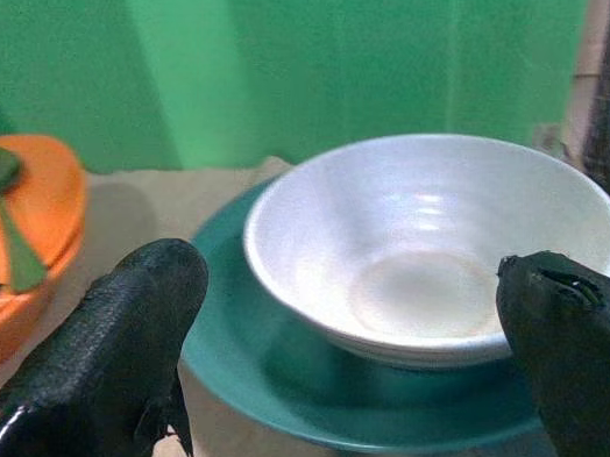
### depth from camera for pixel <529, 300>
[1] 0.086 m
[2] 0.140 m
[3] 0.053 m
1

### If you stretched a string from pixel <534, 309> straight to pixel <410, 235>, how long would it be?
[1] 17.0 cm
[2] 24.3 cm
1

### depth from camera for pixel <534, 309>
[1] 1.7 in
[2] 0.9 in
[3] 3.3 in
3

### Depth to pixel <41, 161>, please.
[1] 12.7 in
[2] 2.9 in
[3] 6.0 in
1

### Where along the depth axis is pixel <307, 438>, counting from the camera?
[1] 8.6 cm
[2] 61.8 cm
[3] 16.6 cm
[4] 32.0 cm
3

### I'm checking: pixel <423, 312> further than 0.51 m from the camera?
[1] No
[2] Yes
1

